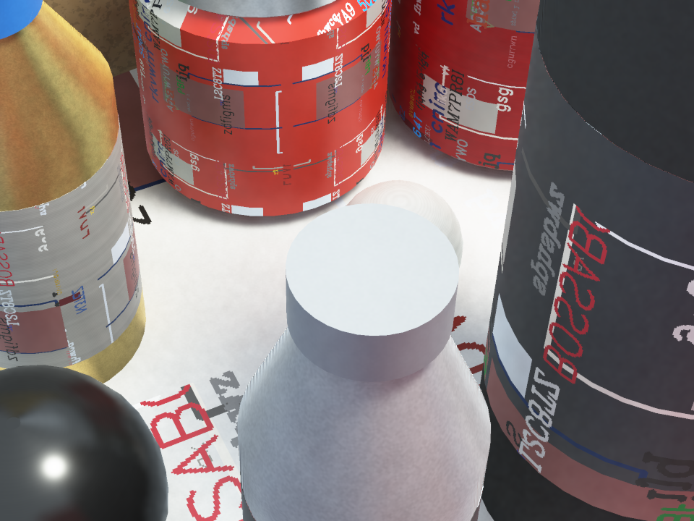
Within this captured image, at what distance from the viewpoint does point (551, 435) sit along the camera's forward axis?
0.34m

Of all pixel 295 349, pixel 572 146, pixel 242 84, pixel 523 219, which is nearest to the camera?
pixel 295 349

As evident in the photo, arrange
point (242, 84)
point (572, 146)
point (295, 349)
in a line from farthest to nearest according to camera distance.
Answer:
point (242, 84)
point (572, 146)
point (295, 349)

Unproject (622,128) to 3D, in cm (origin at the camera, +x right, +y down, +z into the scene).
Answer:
(5.1, -2.5, 26.2)

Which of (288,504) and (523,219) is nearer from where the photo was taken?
(288,504)

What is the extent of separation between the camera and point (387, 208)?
0.25 meters

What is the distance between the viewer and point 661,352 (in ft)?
0.97

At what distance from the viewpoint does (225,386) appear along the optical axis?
41.8 cm

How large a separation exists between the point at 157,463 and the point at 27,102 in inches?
3.68

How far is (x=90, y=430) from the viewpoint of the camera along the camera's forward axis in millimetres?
332

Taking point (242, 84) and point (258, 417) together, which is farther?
point (242, 84)

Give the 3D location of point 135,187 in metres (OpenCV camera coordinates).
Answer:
(-0.070, -0.024, 0.470)

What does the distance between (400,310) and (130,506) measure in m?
0.12

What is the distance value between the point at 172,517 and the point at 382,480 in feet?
0.48

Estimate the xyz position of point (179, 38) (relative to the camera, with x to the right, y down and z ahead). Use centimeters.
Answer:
(-4.8, -6.4, 40.6)

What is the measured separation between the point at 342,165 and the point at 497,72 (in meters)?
0.06

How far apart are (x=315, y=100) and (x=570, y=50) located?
164 millimetres

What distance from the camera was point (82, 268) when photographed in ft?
1.24

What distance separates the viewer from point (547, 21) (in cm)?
27.5

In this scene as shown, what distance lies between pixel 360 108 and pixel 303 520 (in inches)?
7.84

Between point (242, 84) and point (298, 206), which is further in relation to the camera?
point (298, 206)

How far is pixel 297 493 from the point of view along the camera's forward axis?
263 mm

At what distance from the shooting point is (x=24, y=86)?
33.7 centimetres
